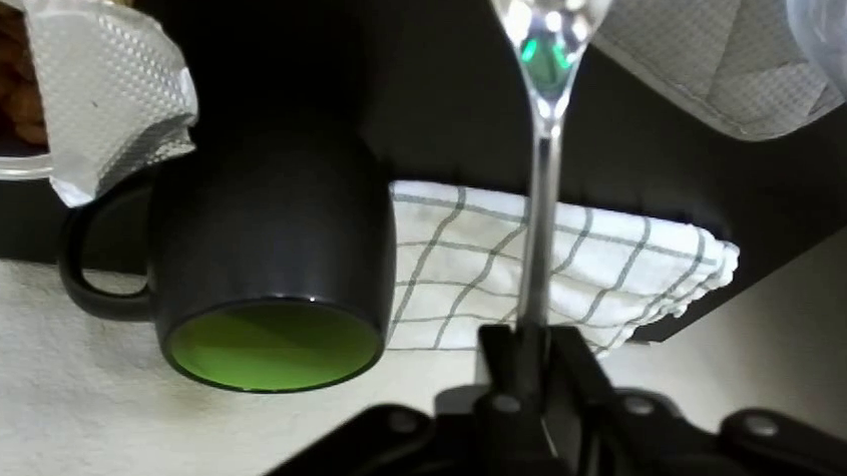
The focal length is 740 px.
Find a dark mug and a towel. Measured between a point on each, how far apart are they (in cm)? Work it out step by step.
Dark mug: at (265, 297), depth: about 25.5 cm
Towel: at (640, 264), depth: about 43.2 cm
Gap in the image plane: about 19.0 cm
Depth gap = 43.2 - 25.5 = 17.7 cm
Total distance = sqrt(gap in the image plane^2 + depth gap^2) = sqrt(19.0^2 + 17.7^2) = 26.0 cm
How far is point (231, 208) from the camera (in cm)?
26.7
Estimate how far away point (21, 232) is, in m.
0.39
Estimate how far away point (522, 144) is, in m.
0.36
